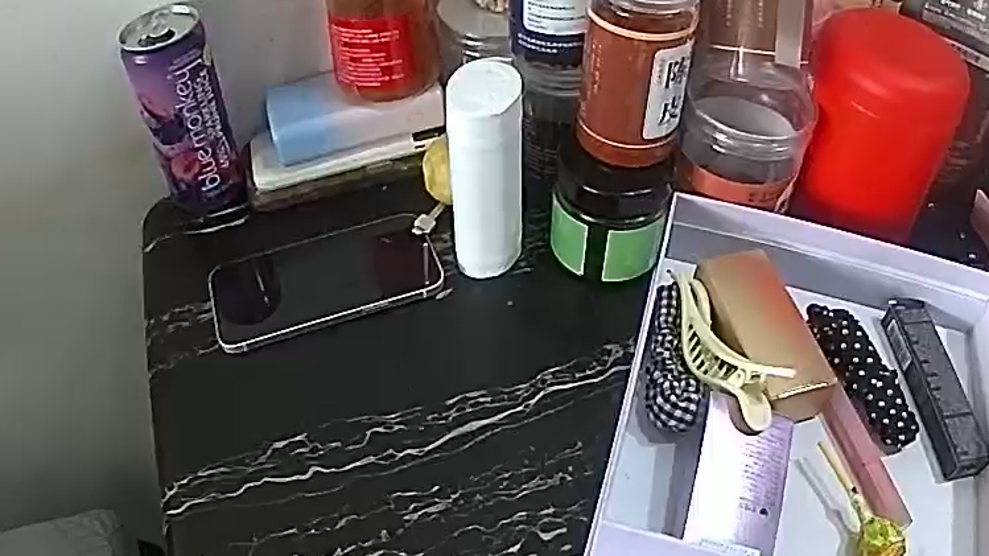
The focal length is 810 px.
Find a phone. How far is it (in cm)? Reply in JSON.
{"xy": [351, 274], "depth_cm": 50.3}
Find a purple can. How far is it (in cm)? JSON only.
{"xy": [168, 65], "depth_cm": 44.5}
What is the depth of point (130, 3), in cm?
44.9
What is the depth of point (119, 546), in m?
0.72
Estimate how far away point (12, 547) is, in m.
0.69
